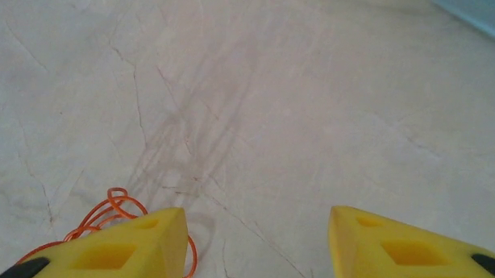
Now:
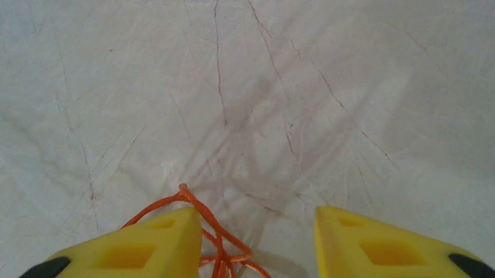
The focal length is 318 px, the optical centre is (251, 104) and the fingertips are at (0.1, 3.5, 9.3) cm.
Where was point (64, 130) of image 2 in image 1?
[25, 177]
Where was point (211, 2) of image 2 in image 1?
[131, 69]
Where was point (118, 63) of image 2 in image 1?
[67, 120]
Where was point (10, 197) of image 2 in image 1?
out of view
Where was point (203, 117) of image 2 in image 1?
[131, 144]
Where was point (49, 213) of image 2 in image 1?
[15, 242]
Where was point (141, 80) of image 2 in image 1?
[85, 129]
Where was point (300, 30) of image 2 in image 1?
[189, 77]
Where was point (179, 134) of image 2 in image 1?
[115, 159]
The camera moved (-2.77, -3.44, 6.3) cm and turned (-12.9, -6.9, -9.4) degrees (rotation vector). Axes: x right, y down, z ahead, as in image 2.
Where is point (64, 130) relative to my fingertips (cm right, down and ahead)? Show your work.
Match in image 1: (25, 177)
Lens distortion: small
Without the rotation = (25, 177) rotated by (12.9, 6.9, 9.4) degrees = (78, 70)
Parallax in y = 70 − 130 = -60 px
Pixels from centre = 70 − 104 = -34 px
Depth = (focal length × move down − pixels from centre × move ahead) / parallax = (318 × (-3.44) − (-34) × 6.3) / (-60) = (-1093.92 − (-214.2)) / (-60) = -879.72 / (-60) = 14.7 cm
Right of the camera = (x − centre x) × depth / focal length = (64 − 251) × 14.7 / 318 = -8.6 cm
Down from the camera = (y − centre y) × depth / focal length = (130 − 104) × 14.7 / 318 = 1.2 cm
Offset = (right, down, depth) − fingertips = (-8.6, 1.2, 14.7) − (0.1, 3.5, 9.3) = (-8.7, -2.3, 5.4) cm
Would closing now pinch that exact spot? no
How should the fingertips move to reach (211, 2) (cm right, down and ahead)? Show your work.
Match in image 1: (131, 69)
Lens distortion: small
Without the rotation = (131, 69) rotated by (12.9, 6.9, 9.4) degrees = (181, -21)
Parallax in x = 181 − 211 = -30 px
Pixels from centre = 181 − 251 = -70 px
Depth = (focal length × move right − pixels from centre × move ahead) / parallax = (318 × (-2.77) − (-70) × 6.3) / (-30) = (-880.86 − (-441)) / (-30) = -439.86 / (-30) = 14.7 cm
Right of the camera = (x − centre x) × depth / focal length = (211 − 251) × 14.7 / 318 = -1.8 cm
Down from the camera = (y − centre y) × depth / focal length = (2 − 104) × 14.7 / 318 = -4.7 cm
Offset = (right, down, depth) − fingertips = (-1.8, -4.7, 14.7) − (0.1, 3.5, 9.3) = (-1.9, -8.2, 5.4) cm
Would closing now pinch that exact spot? no
